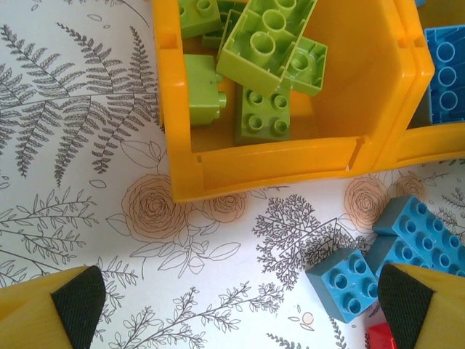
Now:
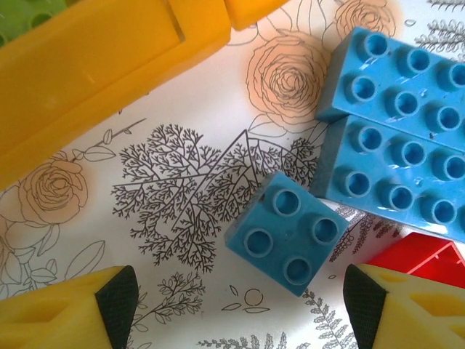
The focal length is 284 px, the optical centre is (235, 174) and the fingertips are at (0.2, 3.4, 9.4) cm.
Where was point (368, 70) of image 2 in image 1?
[414, 219]
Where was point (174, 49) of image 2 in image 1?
[342, 170]
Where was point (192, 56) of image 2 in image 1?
[346, 176]
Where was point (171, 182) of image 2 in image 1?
[289, 228]
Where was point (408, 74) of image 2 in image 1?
[431, 229]
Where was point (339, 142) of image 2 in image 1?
[389, 248]
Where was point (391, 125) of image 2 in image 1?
[416, 251]
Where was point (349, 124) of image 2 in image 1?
[397, 241]
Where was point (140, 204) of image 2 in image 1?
[268, 232]
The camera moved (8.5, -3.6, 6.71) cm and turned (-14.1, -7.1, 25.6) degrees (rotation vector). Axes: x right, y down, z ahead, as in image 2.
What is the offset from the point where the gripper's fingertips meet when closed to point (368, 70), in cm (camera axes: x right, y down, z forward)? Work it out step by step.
Match in image 1: (414, 219)
Lens distortion: small
Without the rotation = (414, 219) rotated by (14.1, 7.1, -25.6) degrees = (459, 51)
Disparity in x = 459 - 368 = 91 px
Pixels from centre = 459 - 235 = 224 px
Depth = (focal length * move right - pixels from centre * move ahead) / disparity = (284 * 8.5 - 224 * 6.71) / 91 = (2414 - 1503.04) / 91 = 910.96 / 91 = 10.0 cm
Right of the camera = (x - centre x) * depth / focal length = (368 - 235) * 10.0 / 284 = 4.7 cm
Down from the camera = (y - centre y) * depth / focal length = (70 - 174) * 10.0 / 284 = -3.7 cm
From the fingertips = (right, down, depth) - fingertips = (4.7, -3.7, 10.0) - (0.2, 3.4, 9.4) = (4.5, -7.1, 0.6) cm
Between the fingers? no
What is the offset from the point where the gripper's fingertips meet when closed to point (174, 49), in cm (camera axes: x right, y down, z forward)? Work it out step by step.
Match in image 1: (342, 170)
Lens distortion: small
Without the rotation = (342, 170) rotated by (14.1, 7.1, -25.6) degrees = (360, 38)
Disparity in x = 360 - 174 = 186 px
Pixels from centre = 360 - 235 = 125 px
Depth = (focal length * move right - pixels from centre * move ahead) / disparity = (284 * 8.5 - 125 * 6.71) / 186 = (2414 - 838.75) / 186 = 1575.25 / 186 = 8.5 cm
Right of the camera = (x - centre x) * depth / focal length = (174 - 235) * 8.5 / 284 = -1.8 cm
Down from the camera = (y - centre y) * depth / focal length = (49 - 174) * 8.5 / 284 = -3.7 cm
From the fingertips = (right, down, depth) - fingertips = (-1.8, -3.7, 8.5) - (0.2, 3.4, 9.4) = (-2.0, -7.1, -0.9) cm
Between the fingers? no
